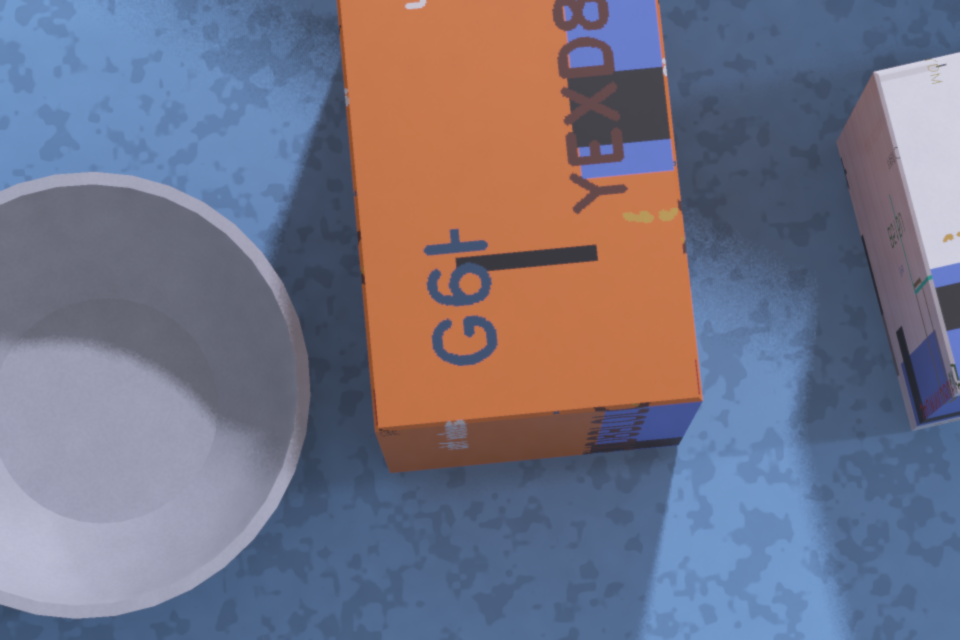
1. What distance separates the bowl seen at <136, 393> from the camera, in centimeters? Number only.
64.4
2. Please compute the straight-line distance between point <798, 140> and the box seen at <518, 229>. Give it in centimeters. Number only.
11.3
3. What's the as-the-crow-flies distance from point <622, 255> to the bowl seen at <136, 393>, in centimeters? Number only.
13.9
